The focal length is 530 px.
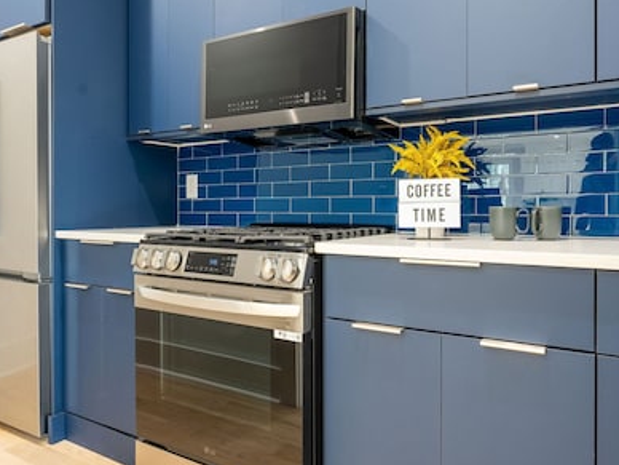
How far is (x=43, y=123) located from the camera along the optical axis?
8.25ft

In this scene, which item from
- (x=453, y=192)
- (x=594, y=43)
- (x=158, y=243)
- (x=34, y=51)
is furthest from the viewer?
(x=34, y=51)

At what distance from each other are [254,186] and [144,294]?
83 cm

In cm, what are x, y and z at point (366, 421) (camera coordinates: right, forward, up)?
(17, 159, -56)

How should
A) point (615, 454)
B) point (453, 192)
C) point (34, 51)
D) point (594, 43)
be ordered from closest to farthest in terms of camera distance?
point (615, 454) → point (594, 43) → point (453, 192) → point (34, 51)

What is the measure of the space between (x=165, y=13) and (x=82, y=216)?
105 cm

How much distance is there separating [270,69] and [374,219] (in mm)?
753

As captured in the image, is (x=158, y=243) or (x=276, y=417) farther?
(x=158, y=243)

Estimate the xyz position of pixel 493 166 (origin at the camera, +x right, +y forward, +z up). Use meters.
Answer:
(0.71, 1.95, 0.25)

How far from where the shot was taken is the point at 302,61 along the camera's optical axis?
1994 millimetres

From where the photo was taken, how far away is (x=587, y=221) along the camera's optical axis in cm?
173

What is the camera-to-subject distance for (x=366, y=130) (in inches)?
82.4

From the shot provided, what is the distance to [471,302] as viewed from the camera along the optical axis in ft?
4.50

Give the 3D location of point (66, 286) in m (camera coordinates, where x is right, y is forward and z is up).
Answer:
(-1.10, 2.59, -0.24)

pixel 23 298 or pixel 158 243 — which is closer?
pixel 158 243

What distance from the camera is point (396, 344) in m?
1.52

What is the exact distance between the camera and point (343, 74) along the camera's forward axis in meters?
1.89

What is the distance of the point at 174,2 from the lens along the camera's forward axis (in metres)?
2.54

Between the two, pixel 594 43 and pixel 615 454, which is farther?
pixel 594 43

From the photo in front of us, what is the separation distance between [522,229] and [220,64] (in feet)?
4.62

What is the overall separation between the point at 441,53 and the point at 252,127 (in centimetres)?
82

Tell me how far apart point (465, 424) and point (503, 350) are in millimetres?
235

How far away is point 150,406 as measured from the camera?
6.90 ft
